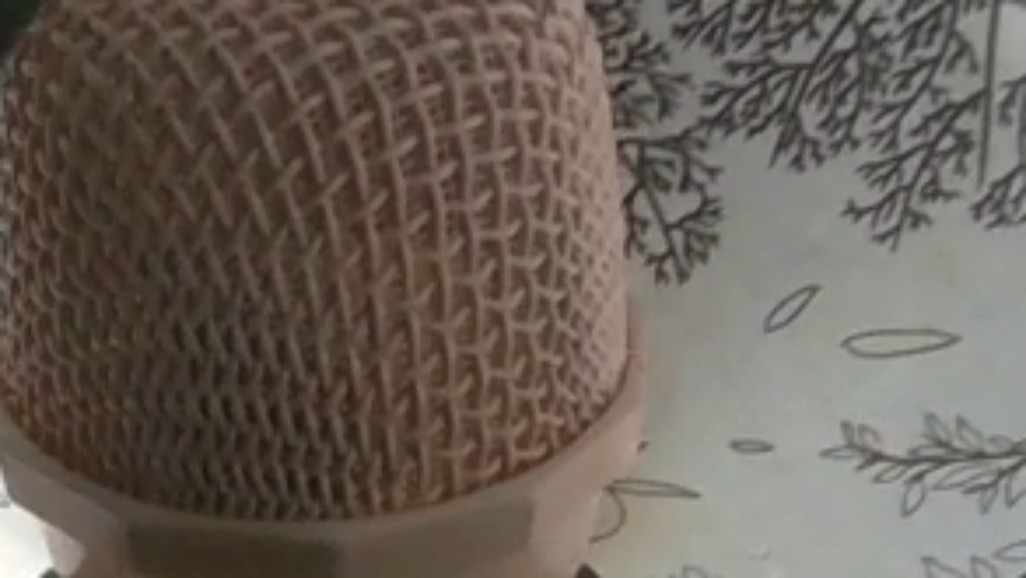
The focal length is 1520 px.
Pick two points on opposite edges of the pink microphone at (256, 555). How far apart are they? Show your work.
Physical size ≈ 4.0 cm
Edges: (54, 555), (583, 555)
Size in pixels = 583 - 54 = 529 px
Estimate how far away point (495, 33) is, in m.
0.099
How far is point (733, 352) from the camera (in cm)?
13.5
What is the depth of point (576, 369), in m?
0.106
